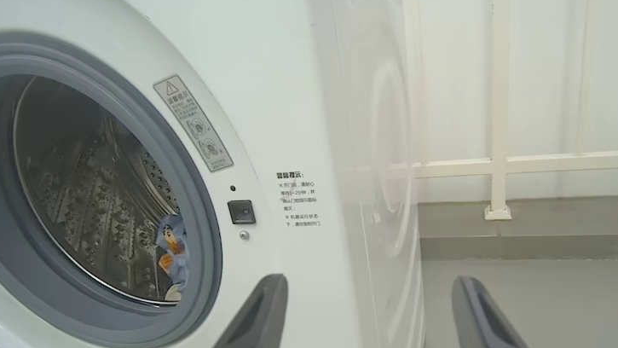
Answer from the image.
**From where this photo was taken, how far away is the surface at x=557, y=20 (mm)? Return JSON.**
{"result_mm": 1044}

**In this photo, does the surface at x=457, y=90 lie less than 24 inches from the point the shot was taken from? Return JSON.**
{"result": false}

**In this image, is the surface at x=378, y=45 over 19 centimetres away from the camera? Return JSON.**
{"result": true}

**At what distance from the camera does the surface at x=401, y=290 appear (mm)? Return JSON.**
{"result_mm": 535}

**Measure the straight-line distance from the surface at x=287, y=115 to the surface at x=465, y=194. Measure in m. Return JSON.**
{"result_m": 1.078}

